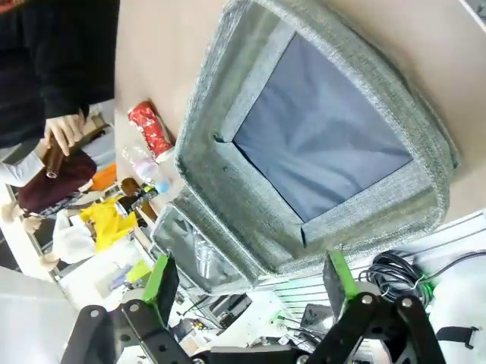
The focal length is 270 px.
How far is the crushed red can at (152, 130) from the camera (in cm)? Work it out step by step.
True size ≈ 4.8 cm
Edges: (143, 137), (163, 124)
Size in pixels = √((163 - 143)² + (137 - 124)²) = 24 px
Depth = focal length × true size / size in pixels = 270 × 4.8 / 24 = 54.0 cm
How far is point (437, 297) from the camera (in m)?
0.381
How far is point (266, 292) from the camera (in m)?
0.964
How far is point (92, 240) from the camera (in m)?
2.233
